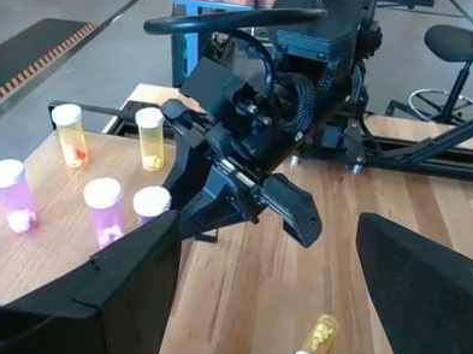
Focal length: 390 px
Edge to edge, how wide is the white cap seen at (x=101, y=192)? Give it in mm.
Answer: about 28 mm
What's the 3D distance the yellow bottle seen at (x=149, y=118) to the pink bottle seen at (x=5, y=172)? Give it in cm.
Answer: about 12.9 cm
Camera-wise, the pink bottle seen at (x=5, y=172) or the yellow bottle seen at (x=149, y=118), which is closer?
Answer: the pink bottle
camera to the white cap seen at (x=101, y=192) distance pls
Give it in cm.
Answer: about 29.0 cm
